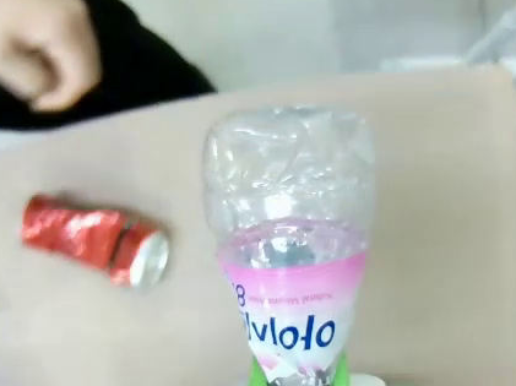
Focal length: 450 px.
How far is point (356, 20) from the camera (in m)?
1.173
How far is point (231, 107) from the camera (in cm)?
35.1
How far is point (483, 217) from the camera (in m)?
0.337
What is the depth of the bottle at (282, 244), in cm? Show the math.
Real size: about 3.6 cm
Endpoints: (218, 244), (367, 244)
Size in the image = 367 - 218 = 149 px
Depth = focal length * real size / size in the image = 450 * 3.6 / 149 = 10.9 cm
